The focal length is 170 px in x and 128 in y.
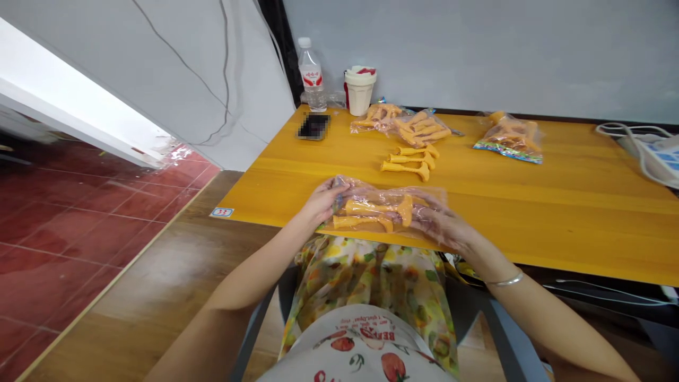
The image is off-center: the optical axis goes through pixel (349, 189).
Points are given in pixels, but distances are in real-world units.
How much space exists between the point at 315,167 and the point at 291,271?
1.280 feet

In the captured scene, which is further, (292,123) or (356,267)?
(292,123)

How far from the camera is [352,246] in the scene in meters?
0.495

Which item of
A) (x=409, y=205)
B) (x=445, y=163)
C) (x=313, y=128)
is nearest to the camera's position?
(x=409, y=205)

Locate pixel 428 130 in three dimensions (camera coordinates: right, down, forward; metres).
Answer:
(0.226, -0.226, 0.480)

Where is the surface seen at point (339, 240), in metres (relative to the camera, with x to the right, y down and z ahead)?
(-0.032, 0.204, 0.511)

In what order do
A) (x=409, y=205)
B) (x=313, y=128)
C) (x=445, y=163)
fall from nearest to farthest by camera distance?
(x=409, y=205)
(x=445, y=163)
(x=313, y=128)

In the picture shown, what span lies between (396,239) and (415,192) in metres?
0.120

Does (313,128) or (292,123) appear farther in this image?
(313,128)

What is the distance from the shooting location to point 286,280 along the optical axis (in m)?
0.455

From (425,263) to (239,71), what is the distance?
3.269 ft

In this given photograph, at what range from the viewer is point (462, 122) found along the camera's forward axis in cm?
56.7

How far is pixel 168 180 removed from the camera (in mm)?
1480

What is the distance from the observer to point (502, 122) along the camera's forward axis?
45.3 cm

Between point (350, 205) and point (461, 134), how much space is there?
458 millimetres

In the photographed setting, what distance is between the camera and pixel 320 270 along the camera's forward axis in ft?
1.495

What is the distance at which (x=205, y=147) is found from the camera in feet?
3.541

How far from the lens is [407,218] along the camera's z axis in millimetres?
282

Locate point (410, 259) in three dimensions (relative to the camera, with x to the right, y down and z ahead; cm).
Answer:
(17.7, 26.7, 48.4)

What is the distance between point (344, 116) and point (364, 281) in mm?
655

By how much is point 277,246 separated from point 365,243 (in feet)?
1.035

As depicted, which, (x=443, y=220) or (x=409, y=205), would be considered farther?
(x=409, y=205)

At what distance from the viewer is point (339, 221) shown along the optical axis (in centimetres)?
31.4
